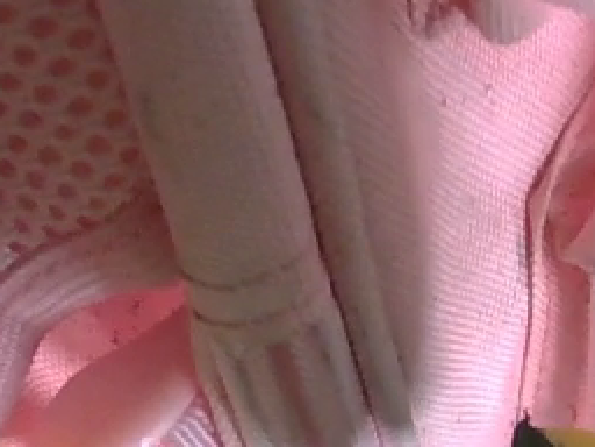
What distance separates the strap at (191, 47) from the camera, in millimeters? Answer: 69 mm
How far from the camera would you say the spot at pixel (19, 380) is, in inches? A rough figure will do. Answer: 4 in
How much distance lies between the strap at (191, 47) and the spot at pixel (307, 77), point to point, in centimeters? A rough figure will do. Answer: 1 cm
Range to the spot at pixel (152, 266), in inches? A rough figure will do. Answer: 3 in
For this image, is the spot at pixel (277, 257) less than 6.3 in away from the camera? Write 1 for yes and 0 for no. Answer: 1
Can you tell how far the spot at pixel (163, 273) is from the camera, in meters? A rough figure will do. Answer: 0.09 m
